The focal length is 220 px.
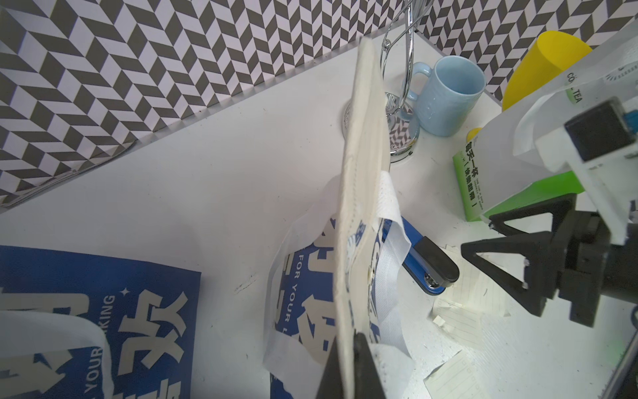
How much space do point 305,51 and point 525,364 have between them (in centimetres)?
63.9

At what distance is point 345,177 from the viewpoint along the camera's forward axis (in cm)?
8.1

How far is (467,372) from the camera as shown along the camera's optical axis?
11.74 inches

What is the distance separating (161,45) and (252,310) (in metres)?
0.38

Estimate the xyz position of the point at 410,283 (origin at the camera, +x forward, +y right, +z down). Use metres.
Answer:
(0.335, 0.107, 0.096)

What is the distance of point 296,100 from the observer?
456mm

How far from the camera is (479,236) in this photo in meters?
0.38

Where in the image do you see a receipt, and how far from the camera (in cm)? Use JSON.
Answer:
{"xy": [465, 325], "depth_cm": 32.0}

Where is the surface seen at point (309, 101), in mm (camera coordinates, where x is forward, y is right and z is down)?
(457, -59, -217)

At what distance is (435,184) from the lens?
40.5 cm

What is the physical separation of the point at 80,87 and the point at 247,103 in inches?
8.79

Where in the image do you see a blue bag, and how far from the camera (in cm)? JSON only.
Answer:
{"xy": [307, 311], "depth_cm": 14.0}

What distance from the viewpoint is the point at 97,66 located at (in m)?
0.30

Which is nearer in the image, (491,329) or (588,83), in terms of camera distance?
(588,83)

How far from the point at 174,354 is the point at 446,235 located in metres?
0.39

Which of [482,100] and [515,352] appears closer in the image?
[515,352]

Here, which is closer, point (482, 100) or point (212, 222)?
point (212, 222)

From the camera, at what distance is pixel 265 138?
41.5 centimetres

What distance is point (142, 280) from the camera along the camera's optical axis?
0.22 m
